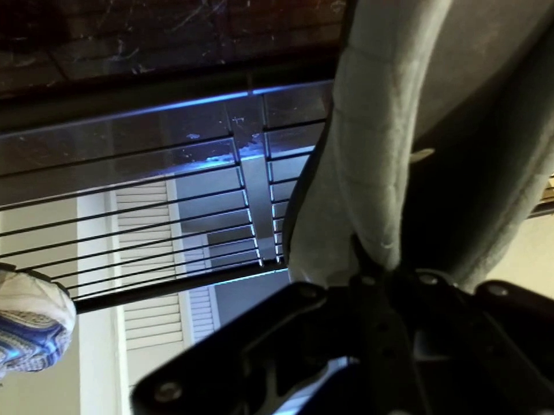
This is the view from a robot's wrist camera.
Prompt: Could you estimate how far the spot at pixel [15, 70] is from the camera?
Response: 13.5 inches

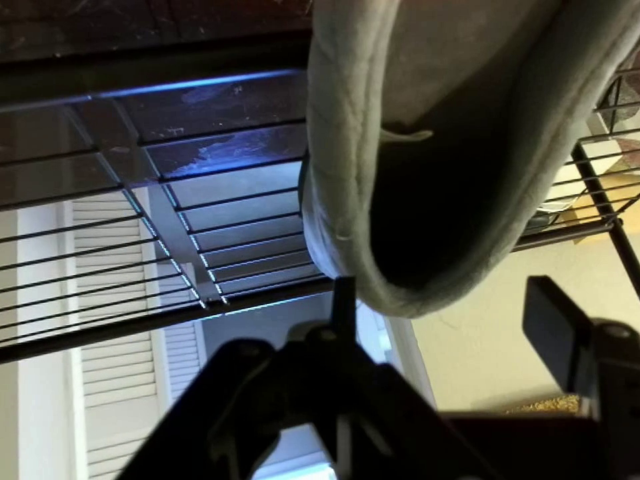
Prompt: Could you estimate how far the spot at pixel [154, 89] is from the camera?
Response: 7.1 inches

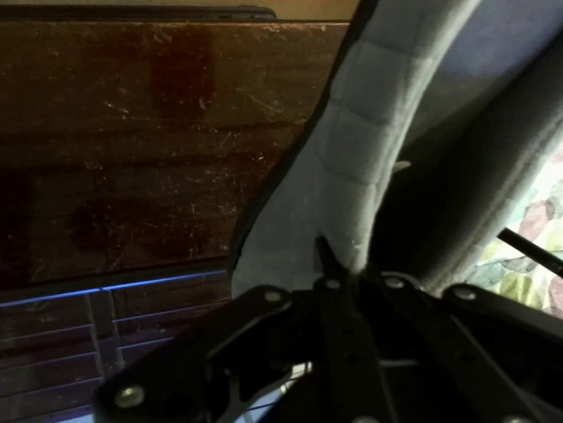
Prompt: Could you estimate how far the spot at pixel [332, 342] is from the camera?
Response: 3.7 inches

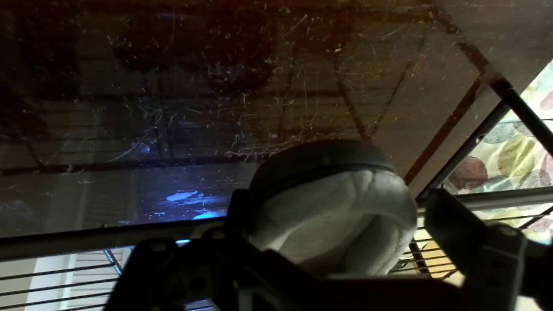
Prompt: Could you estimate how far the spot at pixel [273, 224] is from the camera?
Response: 5.8 inches

